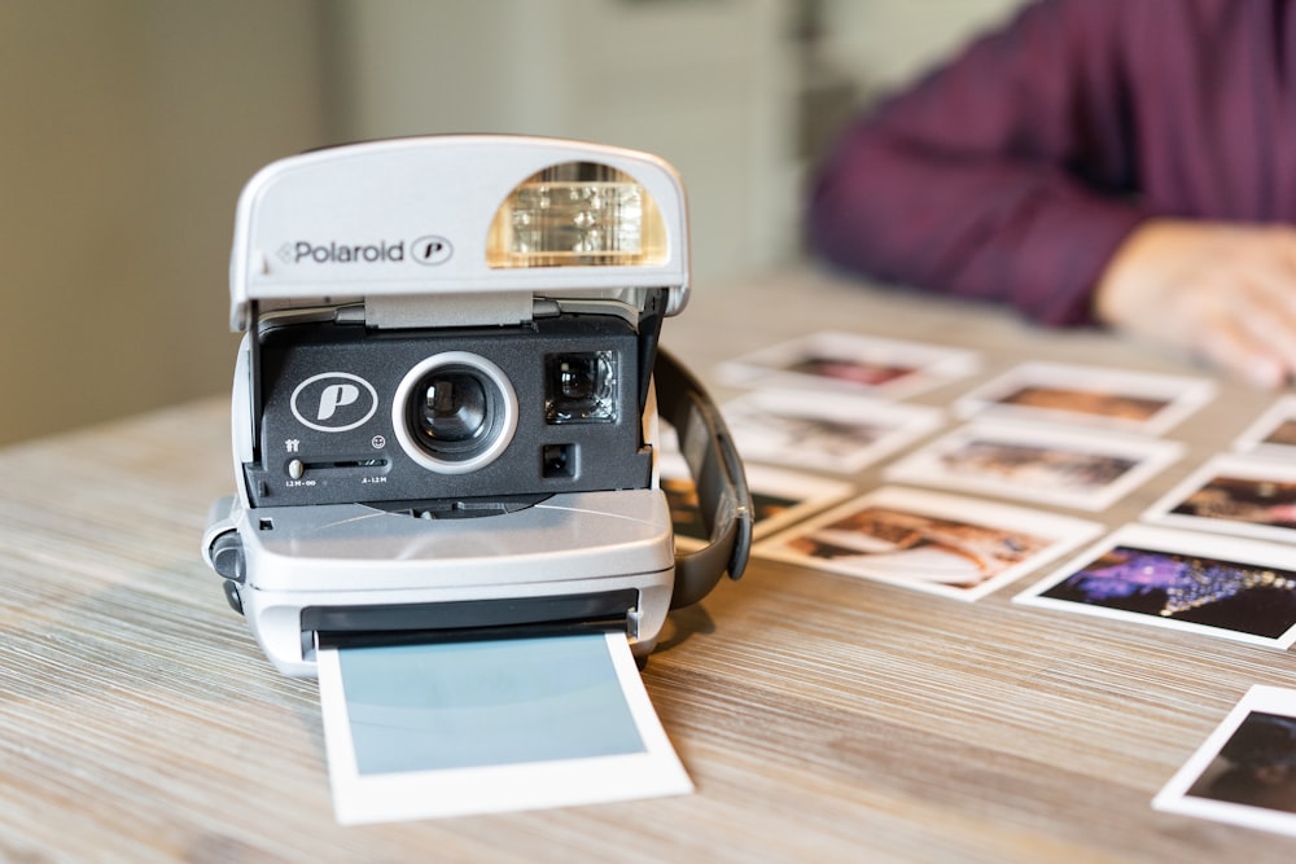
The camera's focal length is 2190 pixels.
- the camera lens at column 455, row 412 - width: 3.6 cm
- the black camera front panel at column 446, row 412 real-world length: 11.2 cm
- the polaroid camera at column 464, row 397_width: 14.0 cm
